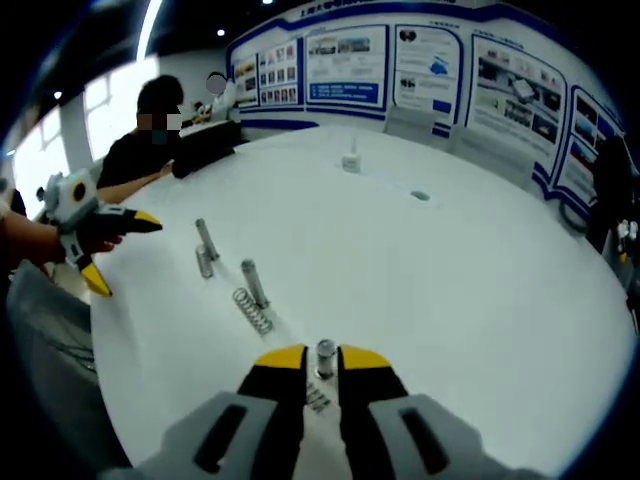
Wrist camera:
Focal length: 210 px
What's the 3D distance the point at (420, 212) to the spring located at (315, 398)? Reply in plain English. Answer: My estimate is 32.2 cm.
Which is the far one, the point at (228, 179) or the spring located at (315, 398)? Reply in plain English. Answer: The point at (228, 179), by depth.
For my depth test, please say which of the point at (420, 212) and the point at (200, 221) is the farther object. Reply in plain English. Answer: The point at (420, 212) is further.
